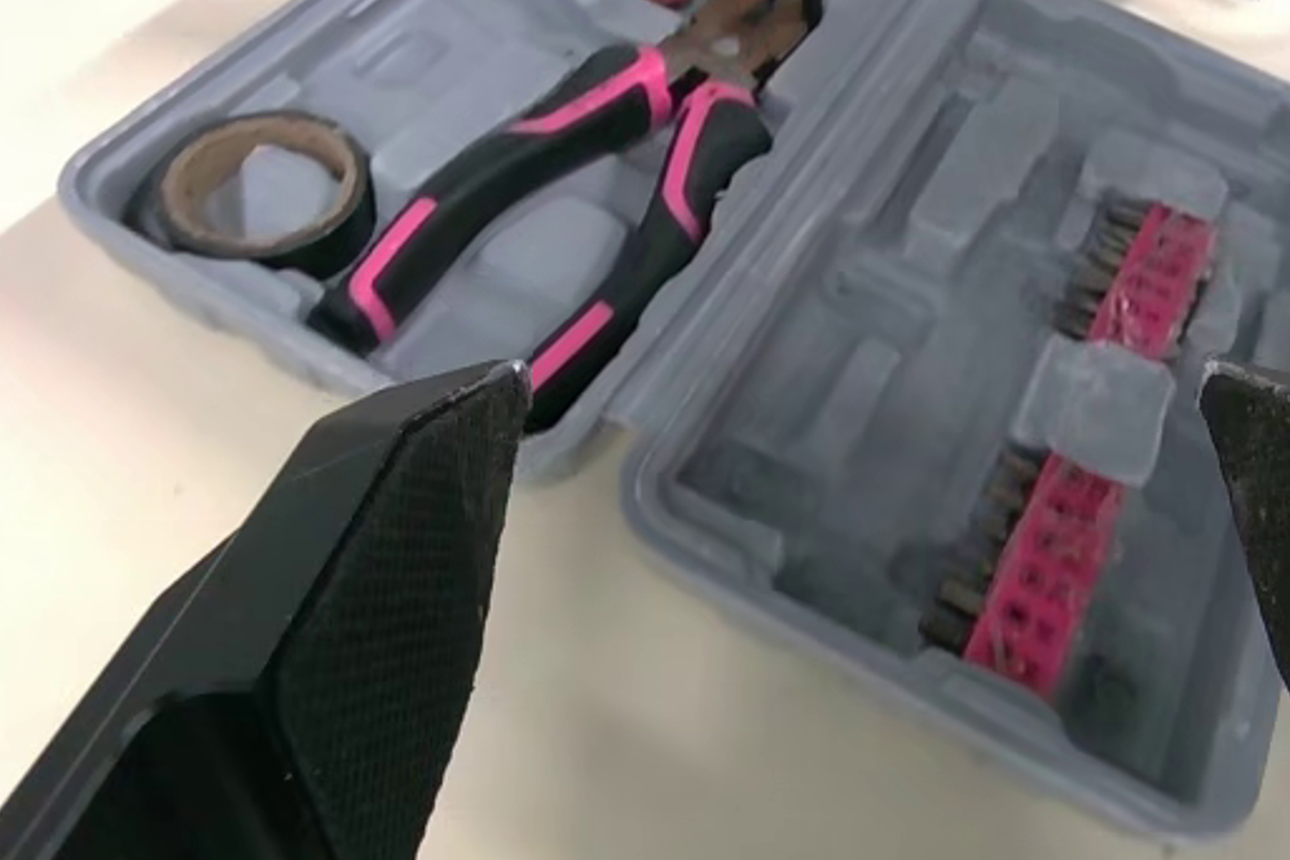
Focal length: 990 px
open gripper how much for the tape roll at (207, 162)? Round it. 0.04 m
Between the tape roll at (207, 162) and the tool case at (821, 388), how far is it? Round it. 0.14 m
